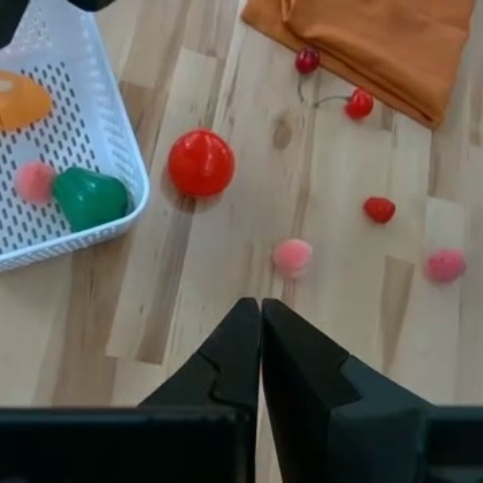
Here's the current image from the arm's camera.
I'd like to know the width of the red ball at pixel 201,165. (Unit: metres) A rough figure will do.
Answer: ~0.05 metres.
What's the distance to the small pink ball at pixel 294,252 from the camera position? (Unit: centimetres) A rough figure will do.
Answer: ~36 centimetres.
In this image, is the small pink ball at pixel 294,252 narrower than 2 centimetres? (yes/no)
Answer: No.
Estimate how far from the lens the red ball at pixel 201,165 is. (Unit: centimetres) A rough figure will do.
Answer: ~34 centimetres.
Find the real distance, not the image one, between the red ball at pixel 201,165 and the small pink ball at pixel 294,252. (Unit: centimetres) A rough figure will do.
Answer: ~10 centimetres.
